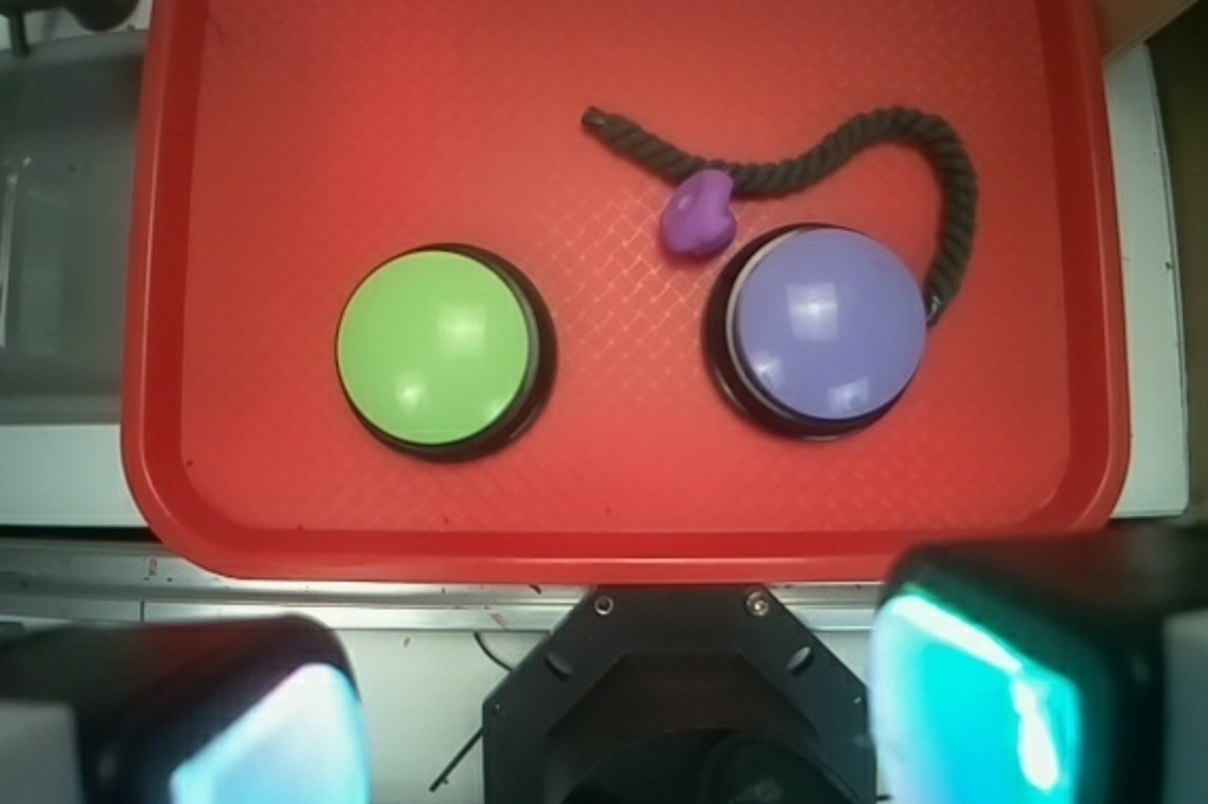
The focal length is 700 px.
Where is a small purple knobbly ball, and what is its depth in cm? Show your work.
Pixel: (694, 221)
Opposite edges: (698, 172), (698, 257)
Size in pixels = 257 - 172 = 85 px
Physical size ≈ 3.2 cm
Distance from the camera = focal length * physical size / size in pixels = 700 * 3.2 / 85 = 26.4 cm
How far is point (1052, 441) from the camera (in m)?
0.29
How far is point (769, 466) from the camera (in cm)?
28.6
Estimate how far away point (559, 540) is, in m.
0.28
